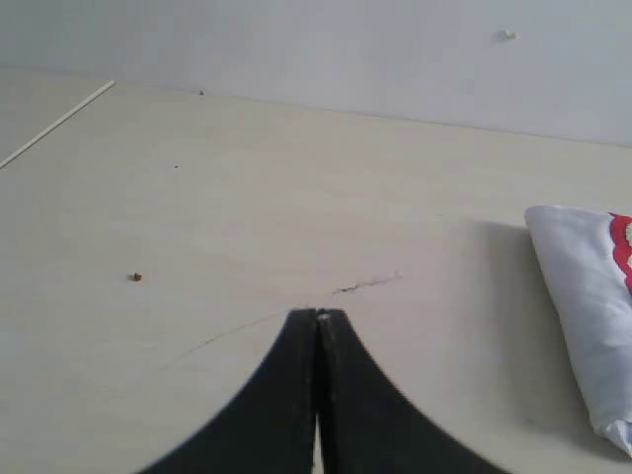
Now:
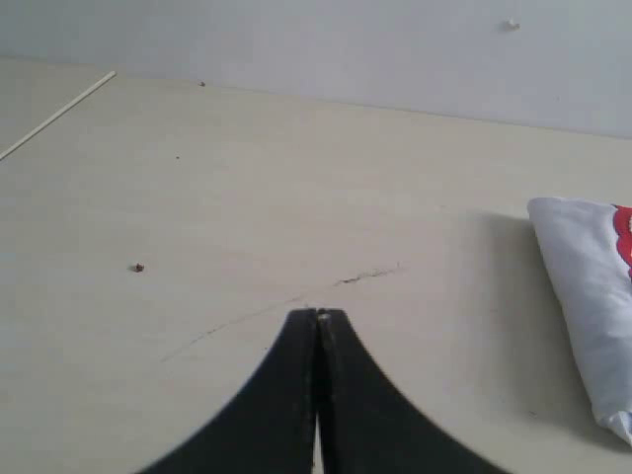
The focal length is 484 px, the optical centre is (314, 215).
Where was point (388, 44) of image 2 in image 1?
[385, 54]
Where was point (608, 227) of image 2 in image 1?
[605, 236]
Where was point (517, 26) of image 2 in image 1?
[514, 35]
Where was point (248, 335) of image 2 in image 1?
[245, 344]
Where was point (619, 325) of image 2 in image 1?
[617, 334]
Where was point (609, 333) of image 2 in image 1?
[607, 342]
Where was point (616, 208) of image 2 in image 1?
[613, 217]
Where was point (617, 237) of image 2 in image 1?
[614, 245]
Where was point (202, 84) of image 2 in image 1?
[201, 93]
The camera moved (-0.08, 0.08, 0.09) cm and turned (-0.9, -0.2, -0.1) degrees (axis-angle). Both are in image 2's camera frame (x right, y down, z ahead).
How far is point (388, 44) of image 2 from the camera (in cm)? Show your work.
In image 1: (385, 54)
Lens distortion: small
With the camera's turn undone = (385, 54) rotated by (0.9, 0.2, 0.1) degrees = (387, 46)
Shift in y = 46 - 44 = 2 px, too small to triangulate
Depth ~ 61.8 cm
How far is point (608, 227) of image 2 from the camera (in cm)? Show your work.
In image 1: (605, 236)
Lens distortion: small
With the camera's turn undone = (605, 236) rotated by (0.9, 0.2, 0.1) degrees = (607, 229)
Shift in y = 229 - 227 = 2 px, too small to triangulate
Depth ~ 39.4 cm
